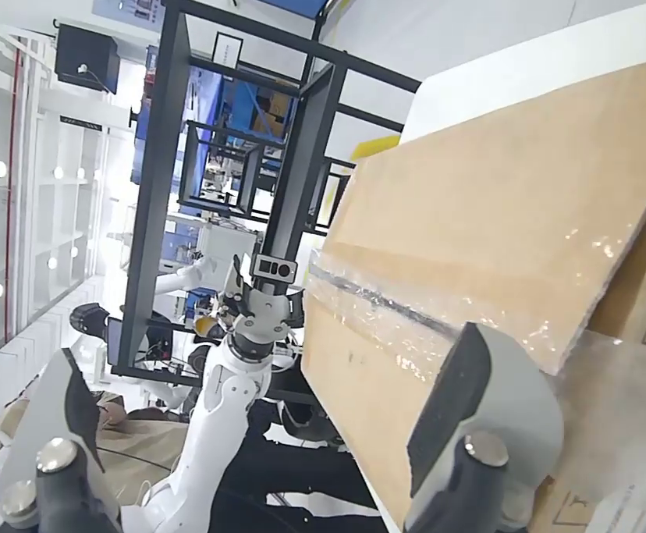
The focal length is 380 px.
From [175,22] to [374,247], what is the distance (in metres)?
0.68

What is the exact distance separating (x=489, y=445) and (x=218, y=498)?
93.4cm

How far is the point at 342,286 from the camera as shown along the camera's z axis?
34.5cm

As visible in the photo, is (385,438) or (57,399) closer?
(57,399)

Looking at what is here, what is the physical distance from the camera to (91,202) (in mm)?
5321

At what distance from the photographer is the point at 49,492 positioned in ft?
0.19

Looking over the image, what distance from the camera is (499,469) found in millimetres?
68

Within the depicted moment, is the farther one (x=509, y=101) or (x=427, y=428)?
(x=509, y=101)

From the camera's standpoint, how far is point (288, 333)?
0.50 metres

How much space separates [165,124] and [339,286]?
67.1 cm

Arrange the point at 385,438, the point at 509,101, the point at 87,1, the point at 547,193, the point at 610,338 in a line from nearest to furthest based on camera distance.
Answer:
the point at 610,338 < the point at 547,193 < the point at 385,438 < the point at 509,101 < the point at 87,1

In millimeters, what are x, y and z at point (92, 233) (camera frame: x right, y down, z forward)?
(-3487, -480, 5425)

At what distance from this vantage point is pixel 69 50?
330.9 cm

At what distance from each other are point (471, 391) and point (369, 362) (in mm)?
194

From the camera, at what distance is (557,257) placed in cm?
15.5

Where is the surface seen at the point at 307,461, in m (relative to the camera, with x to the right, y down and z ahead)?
(-0.040, 0.509, 0.931)

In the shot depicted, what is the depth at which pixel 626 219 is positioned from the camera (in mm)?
134

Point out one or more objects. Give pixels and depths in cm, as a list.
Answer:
- tape (382, 296): 27.1 cm
